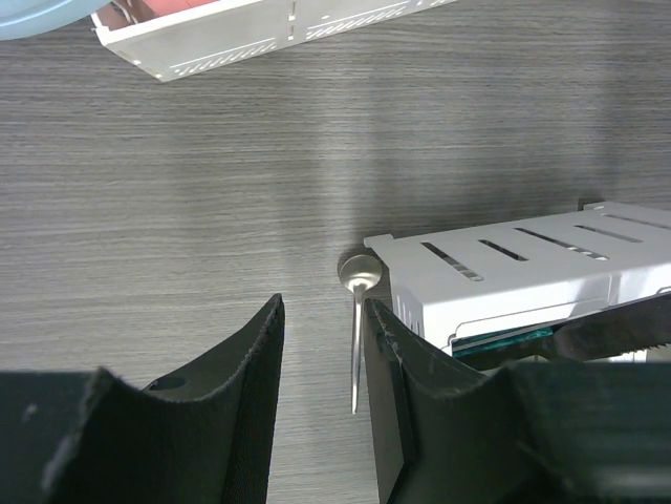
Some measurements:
How far does the spot at pixel (102, 80) lie from the point of view of this shot? Answer in millimeters. Number only.
246
What's the distance to the spot at pixel (405, 82) from the camera position? Answer in millimeters. Number only.
268
I need the actual distance from the spot at pixel (134, 357) to the spot at pixel (405, 82), not the on-screen one. Answer in millimeters. Number only.
264
depth from camera for the spot at pixel (471, 210)
Answer in millimeters. Number only.
294
Please compute the straight-line distance between the spot at pixel (102, 80) and the spot at pixel (300, 100). Answer in millimeters. Number only.
120
From this vantage point, how far off is the spot at pixel (300, 100)? Answer in millimeters. Number only.
263
Which of the spot at pixel (147, 141) and the spot at pixel (571, 332) is at the greater distance from the camera?
spot at pixel (147, 141)
